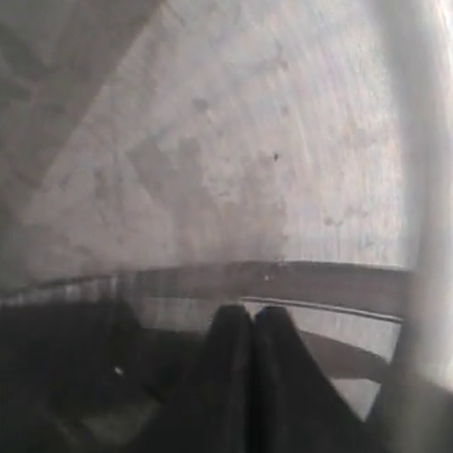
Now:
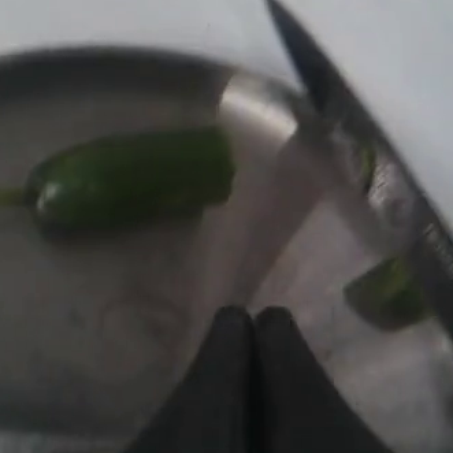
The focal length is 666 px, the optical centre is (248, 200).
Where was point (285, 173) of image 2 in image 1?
out of view
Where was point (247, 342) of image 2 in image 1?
on the gripper
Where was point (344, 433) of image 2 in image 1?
on the gripper
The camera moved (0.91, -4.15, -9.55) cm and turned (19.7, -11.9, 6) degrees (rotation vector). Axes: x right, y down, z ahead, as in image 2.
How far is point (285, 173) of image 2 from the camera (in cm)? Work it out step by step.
Same point in image 1: out of view, so can't triangulate
Estimated depth ≈ 25.0 cm
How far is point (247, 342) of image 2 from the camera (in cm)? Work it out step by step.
Same point in image 1: it moves with the camera, so can't triangulate
Estimated depth ≈ 10.0 cm
